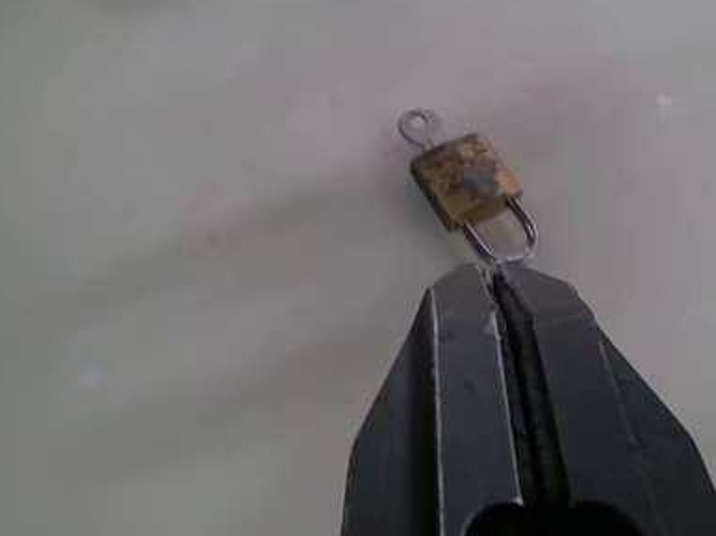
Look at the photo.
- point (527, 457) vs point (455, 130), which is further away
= point (455, 130)
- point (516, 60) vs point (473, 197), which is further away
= point (516, 60)
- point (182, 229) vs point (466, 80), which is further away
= point (466, 80)
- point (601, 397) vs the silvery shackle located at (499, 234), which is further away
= silvery shackle located at (499, 234)
